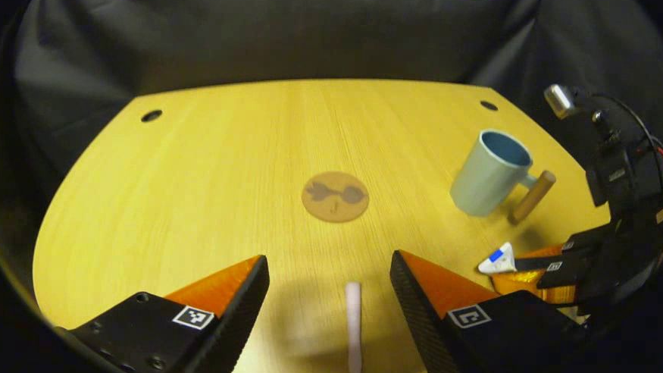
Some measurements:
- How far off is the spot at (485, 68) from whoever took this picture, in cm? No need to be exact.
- Around 58 centimeters.
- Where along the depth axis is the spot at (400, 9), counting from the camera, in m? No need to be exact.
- About 0.42 meters from the camera.
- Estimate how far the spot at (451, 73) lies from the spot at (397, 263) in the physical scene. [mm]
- approx 707 millimeters
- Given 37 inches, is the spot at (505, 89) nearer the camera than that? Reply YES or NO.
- YES
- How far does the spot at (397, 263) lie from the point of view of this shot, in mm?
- It's 140 millimeters away.
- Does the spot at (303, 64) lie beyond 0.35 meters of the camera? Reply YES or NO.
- YES
